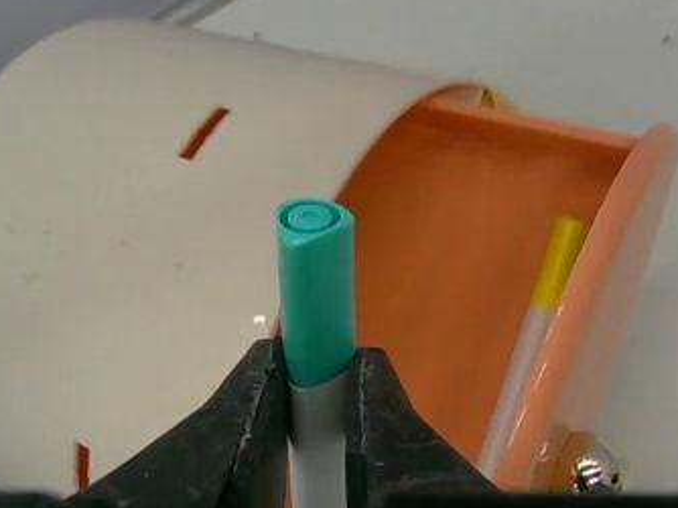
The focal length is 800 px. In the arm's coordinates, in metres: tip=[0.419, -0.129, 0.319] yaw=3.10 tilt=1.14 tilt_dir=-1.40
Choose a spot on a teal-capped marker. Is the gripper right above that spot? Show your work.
Teal-capped marker: pixel (311, 277)
Where the gripper would land: (492, 398)
Gap right in the picture ≈ 0.013 m (measured in the arm's xy plane; from this camera angle, the point appears left of the landing spot)
Gap up in the picture ≈ 0.011 m
Picture right, in the arm's axes = (cos(yaw), sin(yaw)) = (cos(3.10), sin(3.10)) = (-0.999, 0.042)
Picture up, in the arm's axes = (-sin(yaw), cos(yaw)) = (-0.042, -0.999)
Move = gap right × picture right + gap up × picture up = 0.013 × (-0.999, 0.042) + 0.011 × (-0.042, -0.999) = (-0.013, -0.010) m
New position = tip + move = (0.419, -0.129) + (-0.013, -0.010) = (0.406, -0.139) m
Distance to move = √((-0.013)² + (-0.010)²) = 0.016 m
Lined up (within 0.02 m)? 0.016 < 0.02, so yes
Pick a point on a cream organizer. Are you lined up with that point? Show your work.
Cream organizer: pixel (104, 185)
Where the gripper would land: (492, 398)
Gap right in the picture ≈ -0.106 m
Gap up in the picture ≈ 0.066 m
Picture right, in the arm's axes = (cos(yaw), sin(yaw)) = (cos(3.10), sin(3.10)) = (-0.999, 0.042)
Picture up, in the arm's axes = (-sin(yaw), cos(yaw)) = (-0.042, -0.999)
Move = gap right × picture right + gap up × picture up = -0.106 × (-0.999, 0.042) + 0.066 × (-0.042, -0.999) = (0.103, -0.070) m
New position = tip + move = (0.419, -0.129) + (0.103, -0.070) = (0.522, -0.199) m
Distance to move = √(0.103² + (-0.070)²) = 0.125 m
Lined up (within 0.02 m)? 0.125 ≥ 0.02, so no
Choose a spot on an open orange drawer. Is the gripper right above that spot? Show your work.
Open orange drawer: pixel (636, 246)
Where the gripper would land: (492, 398)
Gap right in the picture ≈ 0.050 m
Gap up in the picture ≈ 0.040 m
Picture right, in the arm's axes = (cos(yaw), sin(yaw)) = (cos(3.10), sin(3.10)) = (-0.999, 0.042)
Picture up, in the arm's axes = (-sin(yaw), cos(yaw)) = (-0.042, -0.999)
Move = gap right × picture right + gap up × picture up = 0.050 × (-0.999, 0.042) + 0.040 × (-0.042, -0.999) = (-0.052, -0.038) m
New position = tip + move = (0.419, -0.129) + (-0.052, -0.038) = (0.367, -0.167) m
Distance to move = √((-0.052)² + (-0.038)²) = 0.064 m
Lined up (within 0.02 m)? 0.064 ≥ 0.02, so no
